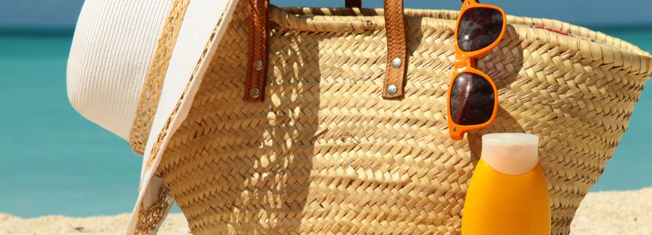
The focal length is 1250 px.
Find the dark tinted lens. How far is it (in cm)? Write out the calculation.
Position in the image: (471, 100)
Endpoints: (471, 73), (471, 125)
Size in the image = 125 − 73 = 52 px
Actual size ≈ 4.5 cm
Depth = focal length × actual size ÷ size in the image = 1250 × 4.5 ÷ 52 = 108.2 cm
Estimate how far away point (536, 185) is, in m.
1.070
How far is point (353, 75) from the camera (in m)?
1.166
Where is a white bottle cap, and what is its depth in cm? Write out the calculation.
Position in the image: (510, 152)
Endpoints: (482, 149), (538, 154)
Size in the image = √((538 − 482)² + (154 − 149)²) = 56 px
Actual size ≈ 4.7 cm
Depth = focal length × actual size ÷ size in the image = 1250 × 4.7 ÷ 56 = 104.9 cm
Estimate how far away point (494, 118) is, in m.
1.087
